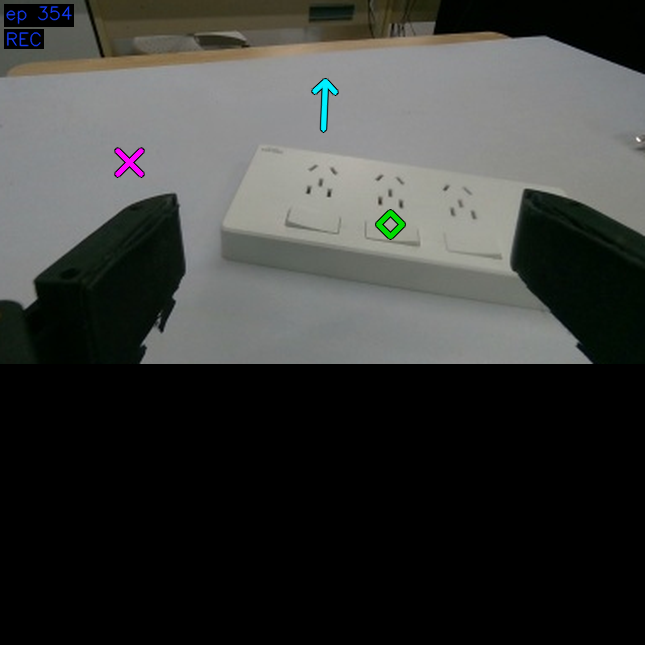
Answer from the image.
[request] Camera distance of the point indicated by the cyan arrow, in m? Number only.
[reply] 0.414
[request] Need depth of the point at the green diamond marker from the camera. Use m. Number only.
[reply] 0.208
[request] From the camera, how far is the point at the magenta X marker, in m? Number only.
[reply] 0.265
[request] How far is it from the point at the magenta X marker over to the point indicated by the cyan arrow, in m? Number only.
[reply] 0.230
